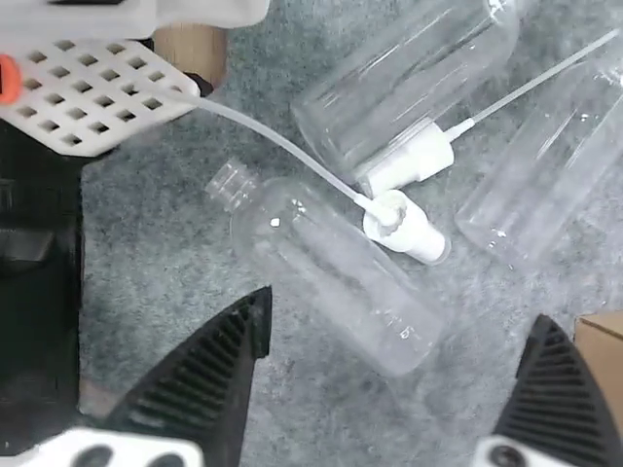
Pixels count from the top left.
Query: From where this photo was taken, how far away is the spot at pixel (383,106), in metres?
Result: 0.193 m
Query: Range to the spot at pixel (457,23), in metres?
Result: 0.192 m
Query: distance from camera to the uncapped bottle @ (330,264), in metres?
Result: 0.208 m
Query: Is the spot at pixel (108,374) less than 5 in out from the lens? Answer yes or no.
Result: no
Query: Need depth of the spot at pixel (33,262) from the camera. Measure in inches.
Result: 7.0 in
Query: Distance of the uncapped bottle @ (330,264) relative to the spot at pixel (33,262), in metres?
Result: 0.124 m
